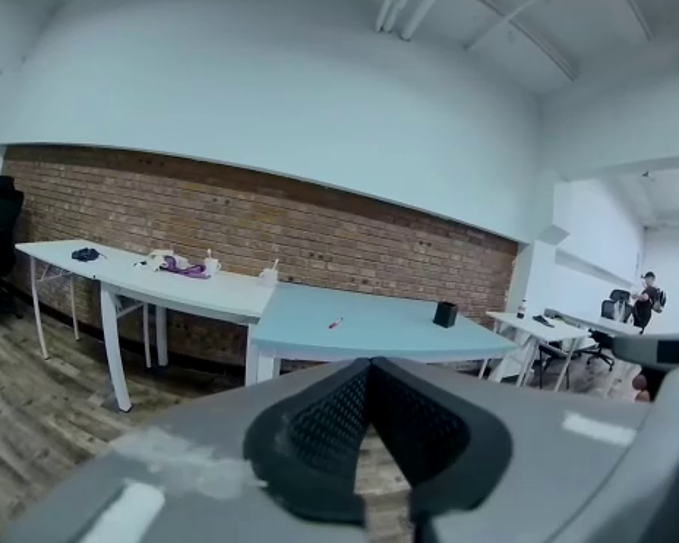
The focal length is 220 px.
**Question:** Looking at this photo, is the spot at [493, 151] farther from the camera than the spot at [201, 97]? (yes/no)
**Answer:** yes

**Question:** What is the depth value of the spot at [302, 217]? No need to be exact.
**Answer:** 136 centimetres

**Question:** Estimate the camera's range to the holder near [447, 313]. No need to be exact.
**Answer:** 104 centimetres

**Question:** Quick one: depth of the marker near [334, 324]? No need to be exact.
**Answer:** 91 centimetres

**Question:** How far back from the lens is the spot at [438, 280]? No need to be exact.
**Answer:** 161 centimetres

